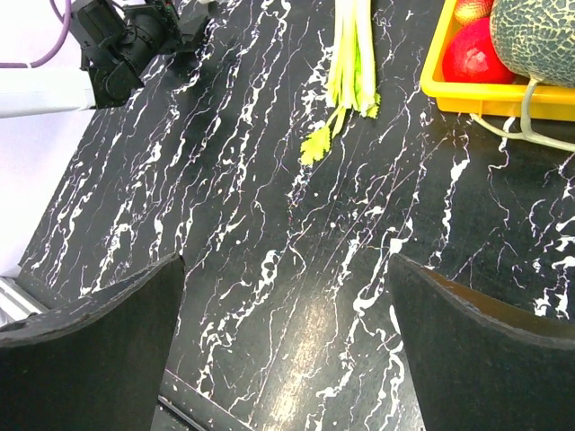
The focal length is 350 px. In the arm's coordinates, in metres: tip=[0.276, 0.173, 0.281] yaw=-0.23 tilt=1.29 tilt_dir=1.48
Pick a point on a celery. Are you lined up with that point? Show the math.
Celery: at (350, 89)
Spot straight below the gripper: (397, 324)
Gap right in the picture ≈ -0.019 m
Gap up in the picture ≈ 0.296 m
Picture right, in the arm's axes = (cos(yaw), sin(yaw)) = (cos(-0.23), sin(-0.23)) = (0.974, -0.228)
Picture up, in the arm's axes = (-sin(yaw), cos(yaw)) = (0.228, 0.974)
Move = gap right · picture right + gap up · picture up = -0.019 · (0.974, -0.228) + 0.296 · (0.228, 0.974) = (0.049, 0.293) m
Goal = tip + move = (0.276, 0.173) + (0.049, 0.293) = (0.325, 0.466) m
Distance to move = √(0.049² + 0.293²) = 0.297 m
Lined up (within 0.02 m)? 0.297 ≥ 0.02, so no
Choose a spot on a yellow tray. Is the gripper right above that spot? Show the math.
Yellow tray: at (483, 99)
Spot straight below the gripper: (397, 324)
Gap right in the picture ≈ 0.120 m
Gap up in the picture ≈ 0.206 m
Picture right, in the arm's axes = (cos(yaw), sin(yaw)) = (cos(-0.23), sin(-0.23)) = (0.974, -0.228)
Picture up, in the arm's axes = (-sin(yaw), cos(yaw)) = (0.228, 0.974)
Move = gap right · picture right + gap up · picture up = 0.120 · (0.974, -0.228) + 0.206 · (0.228, 0.974) = (0.164, 0.173) m
Goal = tip + move = (0.276, 0.173) + (0.164, 0.173) = (0.440, 0.346) m
Distance to move = √(0.164² + 0.173²) = 0.238 m
Lined up (within 0.02 m)? 0.238 ≥ 0.02, so no
